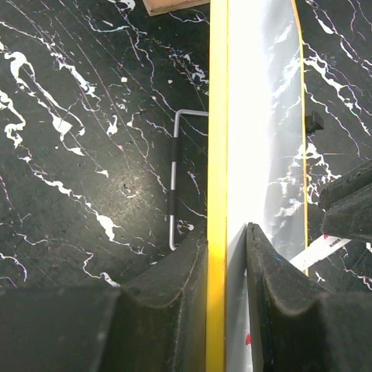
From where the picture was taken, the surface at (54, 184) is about 35 cm away.
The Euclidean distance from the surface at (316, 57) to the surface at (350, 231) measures 35 cm.
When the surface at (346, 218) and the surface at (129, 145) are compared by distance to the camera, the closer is the surface at (346, 218).
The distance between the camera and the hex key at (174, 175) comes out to 36 cm.
